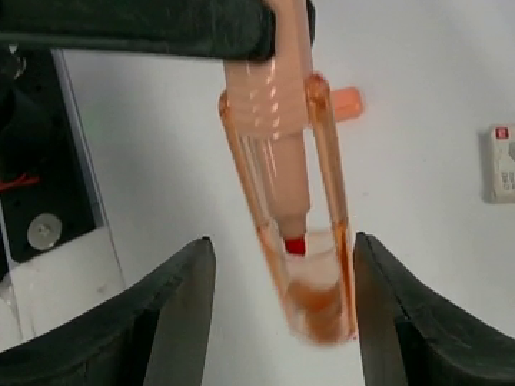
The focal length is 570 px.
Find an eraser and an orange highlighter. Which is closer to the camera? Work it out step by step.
Eraser: pixel (511, 142), depth ≈ 37.7 cm
Orange highlighter: pixel (276, 99), depth ≈ 12.9 cm
Depths: 12.9 < 37.7
Closer: orange highlighter
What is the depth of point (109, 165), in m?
0.460
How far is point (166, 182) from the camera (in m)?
0.442
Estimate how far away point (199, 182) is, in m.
0.436
